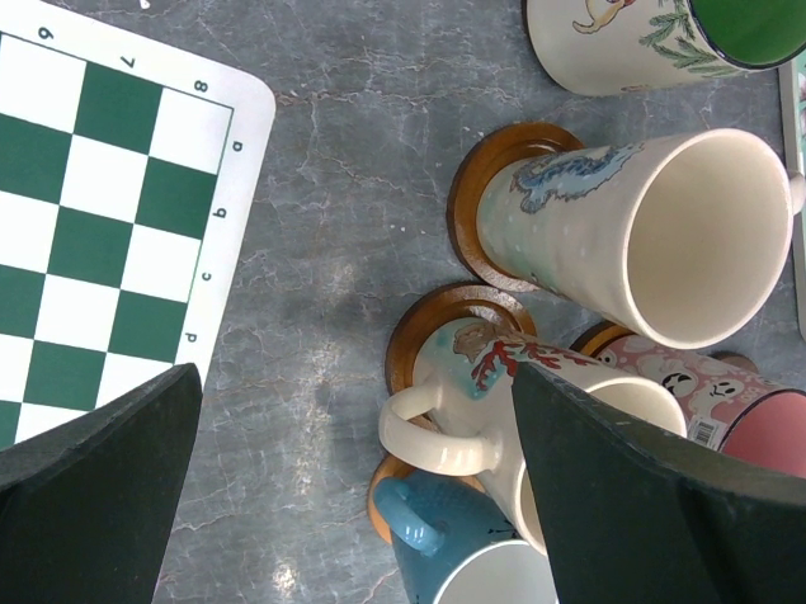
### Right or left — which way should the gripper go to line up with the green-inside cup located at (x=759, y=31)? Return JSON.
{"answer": "right"}

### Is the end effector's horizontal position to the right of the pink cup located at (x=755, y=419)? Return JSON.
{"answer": false}

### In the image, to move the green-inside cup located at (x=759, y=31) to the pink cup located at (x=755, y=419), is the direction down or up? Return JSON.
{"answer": "down"}

